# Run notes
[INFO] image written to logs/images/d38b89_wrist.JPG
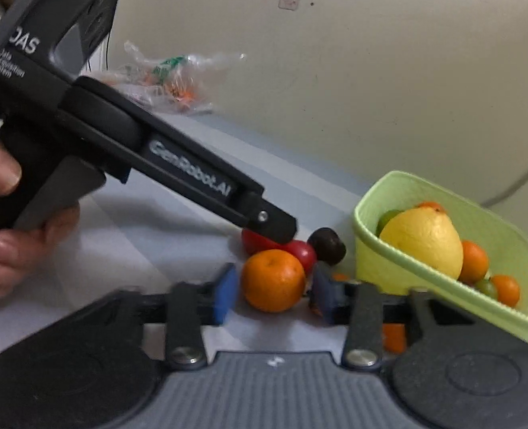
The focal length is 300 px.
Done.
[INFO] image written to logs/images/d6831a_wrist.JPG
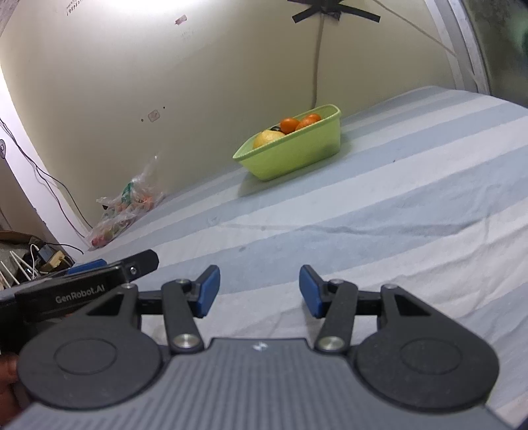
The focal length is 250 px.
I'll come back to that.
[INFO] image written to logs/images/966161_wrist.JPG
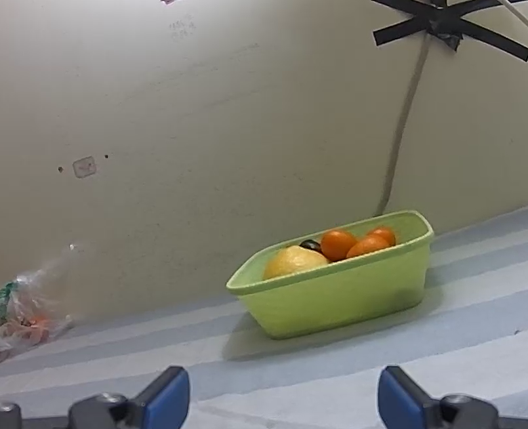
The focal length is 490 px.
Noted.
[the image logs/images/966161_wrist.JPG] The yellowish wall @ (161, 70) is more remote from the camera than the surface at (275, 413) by 338 millimetres.
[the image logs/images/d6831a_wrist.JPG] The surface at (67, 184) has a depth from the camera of 734 millimetres.
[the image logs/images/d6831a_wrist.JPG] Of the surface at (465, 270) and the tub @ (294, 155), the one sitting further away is the tub @ (294, 155).
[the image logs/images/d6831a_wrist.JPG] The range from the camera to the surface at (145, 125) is 593 millimetres.
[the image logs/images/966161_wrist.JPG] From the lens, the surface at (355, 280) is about 365 millimetres away.
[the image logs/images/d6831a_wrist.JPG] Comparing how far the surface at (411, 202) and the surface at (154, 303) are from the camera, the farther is the surface at (411, 202).
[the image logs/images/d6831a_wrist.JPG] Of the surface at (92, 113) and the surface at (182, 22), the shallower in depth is the surface at (182, 22).
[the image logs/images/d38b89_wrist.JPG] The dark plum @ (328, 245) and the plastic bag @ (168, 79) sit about 430 millimetres from each other.
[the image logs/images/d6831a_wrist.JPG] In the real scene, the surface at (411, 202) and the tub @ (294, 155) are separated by 194 millimetres, point to point.
